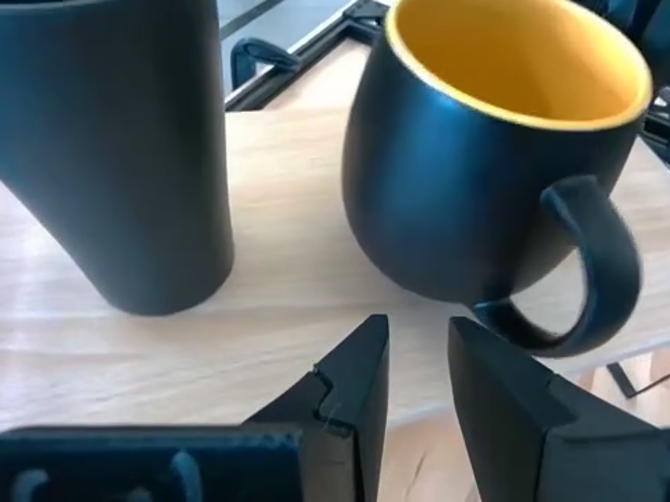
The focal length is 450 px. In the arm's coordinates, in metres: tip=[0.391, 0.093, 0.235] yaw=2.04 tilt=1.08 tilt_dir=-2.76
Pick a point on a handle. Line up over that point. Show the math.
Handle: pixel (575, 197)
Going straight down, the gripper lands at: (372, 448)
Gap right in the image ≈ 0.032 m
Gap up in the image ≈ 0.024 m
Image right, in the arm's axes = (cos(yaw), sin(yaw)) = (cos(2.04), sin(2.04)) = (-0.452, 0.892)
Image up, in the arm's axes = (-sin(yaw), cos(yaw)) = (-0.892, -0.452)
Move = gap right × image right + gap up × image up = 0.032 × (-0.452, 0.892) + 0.024 × (-0.892, -0.452) = (-0.036, 0.018) m
Goal = tip + move = (0.391, 0.093) + (-0.036, 0.018) = (0.355, 0.111) m
Length of the move = √((-0.036)² + 0.018²) = 0.040 m
Lined up before moving (within 0.02 m)? 0.040 ≥ 0.02, so no
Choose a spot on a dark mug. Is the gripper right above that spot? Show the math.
Dark mug: pixel (482, 209)
Going straight down, the gripper lands at: (372, 448)
Gap right in the image ≈ 0.014 m
Gap up in the image ≈ 0.030 m
Image right, in the arm's axes = (cos(yaw), sin(yaw)) = (cos(2.04), sin(2.04)) = (-0.452, 0.892)
Image up, in the arm's axes = (-sin(yaw), cos(yaw)) = (-0.892, -0.452)
Move = gap right × image right + gap up × image up = 0.014 × (-0.452, 0.892) + 0.030 × (-0.892, -0.452) = (-0.033, -0.001) m
Goal = tip + move = (0.391, 0.093) + (-0.033, -0.001) = (0.358, 0.092) m
Length of the move = √((-0.033)² + (-0.001)²) = 0.033 m
Lined up (within 0.02 m)? 0.033 ≥ 0.02, so no
